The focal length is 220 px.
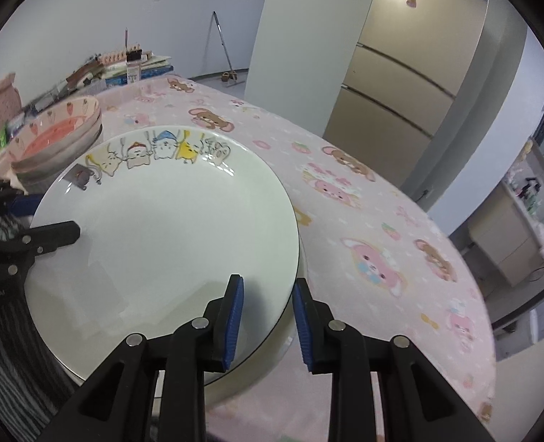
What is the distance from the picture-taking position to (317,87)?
4.712 ft

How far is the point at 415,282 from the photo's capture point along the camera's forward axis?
21.3cm

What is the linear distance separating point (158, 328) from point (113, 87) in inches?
21.71

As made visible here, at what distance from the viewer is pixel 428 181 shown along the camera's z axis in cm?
127.3

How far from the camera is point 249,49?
9.019ft

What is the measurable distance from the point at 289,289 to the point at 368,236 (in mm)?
164

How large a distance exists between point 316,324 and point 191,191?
0.152 meters

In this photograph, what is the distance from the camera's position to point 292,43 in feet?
4.176

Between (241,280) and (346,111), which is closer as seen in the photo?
(241,280)

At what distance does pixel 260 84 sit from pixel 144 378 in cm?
203.8

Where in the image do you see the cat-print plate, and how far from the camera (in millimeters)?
(166, 238), 160 millimeters

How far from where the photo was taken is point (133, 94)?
0.347 m

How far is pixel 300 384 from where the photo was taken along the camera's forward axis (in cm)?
12.6

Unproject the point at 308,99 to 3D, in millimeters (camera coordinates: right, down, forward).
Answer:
(296, -965, 1539)

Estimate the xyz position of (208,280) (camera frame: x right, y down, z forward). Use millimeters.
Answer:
(-44, 41, 142)

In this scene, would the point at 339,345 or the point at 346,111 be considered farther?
the point at 346,111

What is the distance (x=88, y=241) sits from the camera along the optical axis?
0.134 meters

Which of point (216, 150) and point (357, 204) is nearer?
point (216, 150)
